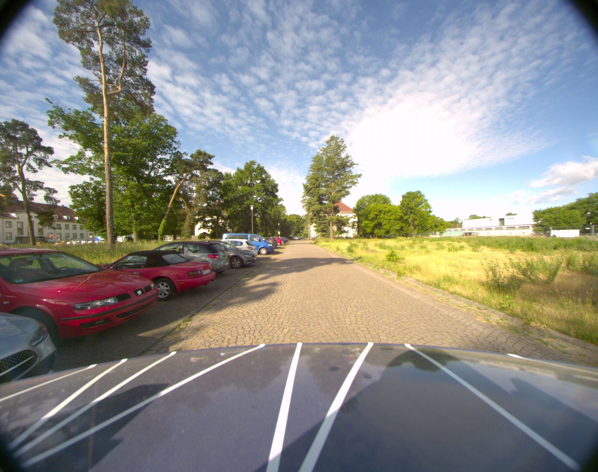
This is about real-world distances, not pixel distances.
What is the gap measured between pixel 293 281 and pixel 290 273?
67.5 inches

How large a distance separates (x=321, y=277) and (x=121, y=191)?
4368cm

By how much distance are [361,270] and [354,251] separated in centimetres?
684

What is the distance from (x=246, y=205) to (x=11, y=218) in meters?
80.1

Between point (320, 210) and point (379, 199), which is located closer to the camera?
point (320, 210)

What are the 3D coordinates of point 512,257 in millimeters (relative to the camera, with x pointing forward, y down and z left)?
(13467, 1216, -13612)

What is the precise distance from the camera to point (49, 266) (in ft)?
12.8

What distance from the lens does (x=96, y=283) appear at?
394cm

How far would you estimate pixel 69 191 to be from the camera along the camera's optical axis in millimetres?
52606

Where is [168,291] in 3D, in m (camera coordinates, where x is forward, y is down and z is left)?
(5.16, 1.30, 3.23)

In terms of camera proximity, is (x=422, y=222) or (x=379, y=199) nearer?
(x=422, y=222)

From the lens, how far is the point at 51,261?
3881 mm

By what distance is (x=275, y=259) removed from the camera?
15.8m

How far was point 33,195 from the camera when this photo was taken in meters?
37.2

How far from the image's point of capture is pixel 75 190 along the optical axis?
2087 inches

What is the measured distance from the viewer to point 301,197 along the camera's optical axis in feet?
209

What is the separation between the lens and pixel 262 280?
826 centimetres

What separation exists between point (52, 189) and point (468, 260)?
6054cm

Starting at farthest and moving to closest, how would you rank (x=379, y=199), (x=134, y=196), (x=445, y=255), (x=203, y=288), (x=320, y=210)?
(x=379, y=199)
(x=320, y=210)
(x=134, y=196)
(x=445, y=255)
(x=203, y=288)

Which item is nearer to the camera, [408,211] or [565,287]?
[565,287]

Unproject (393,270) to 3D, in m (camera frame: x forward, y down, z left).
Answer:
(9.22, 1.40, -4.11)

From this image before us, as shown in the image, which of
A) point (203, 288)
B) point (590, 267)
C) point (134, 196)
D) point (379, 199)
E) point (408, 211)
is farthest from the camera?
point (379, 199)

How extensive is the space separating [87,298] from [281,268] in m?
8.26
